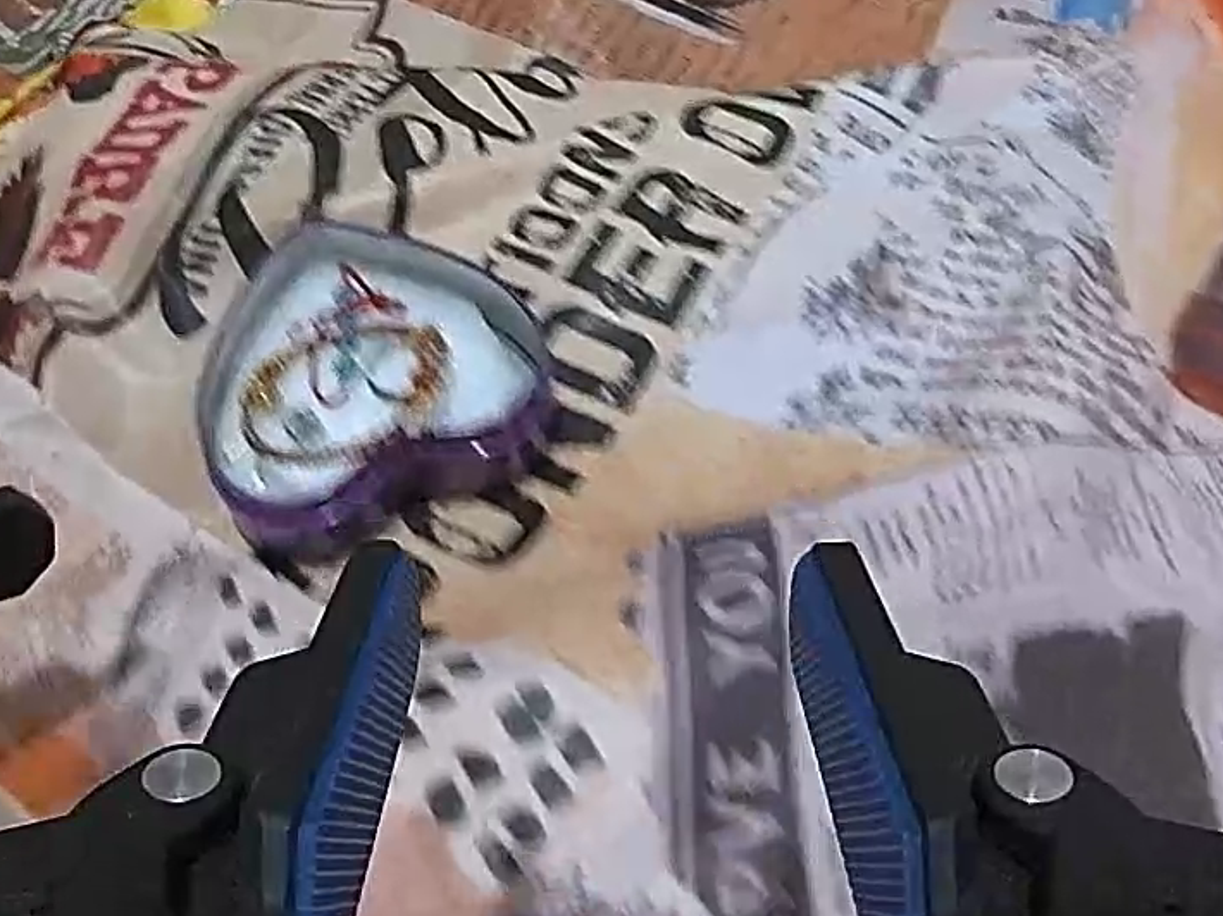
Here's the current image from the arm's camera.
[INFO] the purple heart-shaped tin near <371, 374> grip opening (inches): 4
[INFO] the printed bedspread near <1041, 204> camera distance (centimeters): 36
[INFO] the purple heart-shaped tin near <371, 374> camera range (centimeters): 30
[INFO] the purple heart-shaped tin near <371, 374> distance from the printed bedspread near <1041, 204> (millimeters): 239
